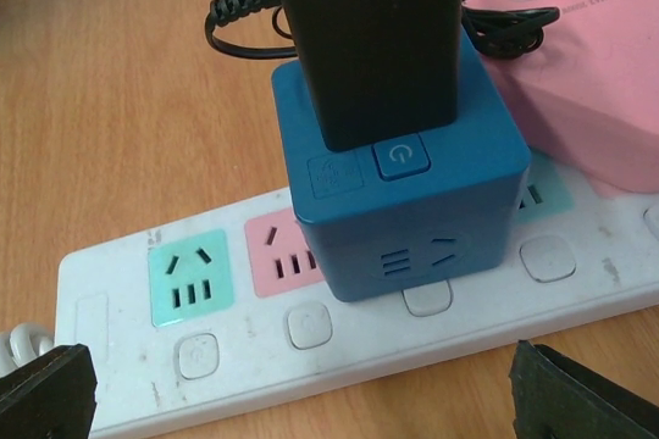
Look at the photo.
Sliding the socket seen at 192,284 straight sideways out of the frame, which way is the longer trip, left or right? right
Does a band rising from the image's bottom edge touch the socket before it touches the power button seen at 400,156? yes
If you rescaled a life-size picture of the socket to the real size of the power button seen at 400,156, would it get smaller? yes
Which appears later when sweeping across the photo from left to right, the socket or the power button seen at 400,156? the power button
Which of the power button seen at 400,156 or the socket would throw a shadow covering less area if both stood equally far from a single light? the power button
If a level laser beam moves upward across the image from its bottom, which of the power button seen at 400,156 or the socket does it cross first? the socket
